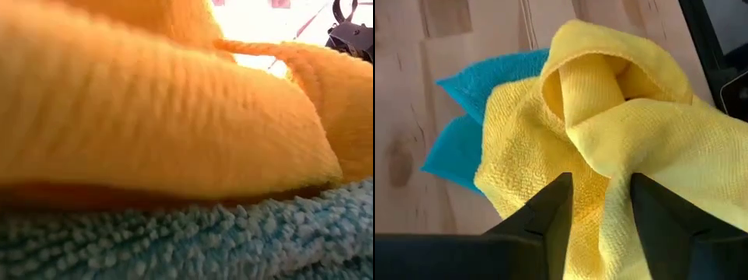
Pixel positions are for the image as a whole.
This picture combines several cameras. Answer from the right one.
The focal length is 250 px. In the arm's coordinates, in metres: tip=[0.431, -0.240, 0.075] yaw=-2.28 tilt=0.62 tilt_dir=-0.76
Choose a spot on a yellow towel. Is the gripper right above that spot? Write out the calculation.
Yellow towel: pixel (642, 125)
Spot straight below the gripper: (604, 186)
Error right in the image ≈ 0.015 m
Error up in the image ≈ 0.025 m
Image right, in the arm's axes = (cos(yaw), sin(yaw)) = (cos(-2.28), sin(-2.28)) = (-0.651, -0.759)
Image up, in the arm's axes = (-sin(yaw), cos(yaw)) = (0.759, -0.651)
Move = error right × image right + error up × image up = 0.015 × (-0.651, -0.759) + 0.025 × (0.759, -0.651) = (0.009, -0.028) m
Target = tip + move = (0.431, -0.240) + (0.009, -0.028) = (0.440, -0.268) m
Distance to move = √(0.009² + (-0.028)²) = 0.029 m
Lined up (within 0.02 m)? 0.029 ≥ 0.02, so no
